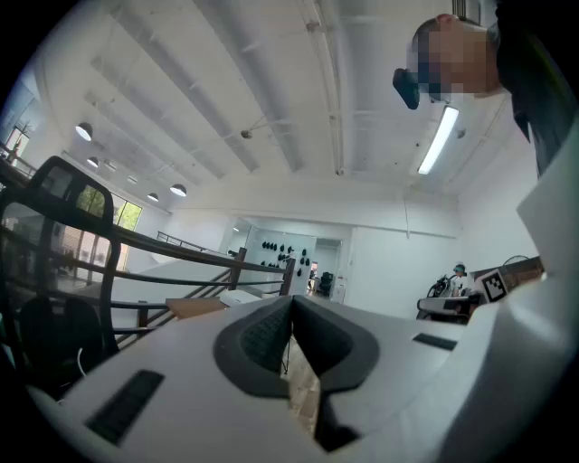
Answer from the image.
| the table near (195, 307) depth from viewpoint | 0.6 m |
| pixel (295, 354) depth from viewpoint | 1.4 m |
| pixel (402, 150) depth from viewpoint | 2.0 m |
| pixel (260, 181) depth from viewpoint | 4.0 m |
| pixel (379, 182) depth from viewpoint | 2.7 m |
| pixel (201, 277) depth from viewpoint | 2.4 m |
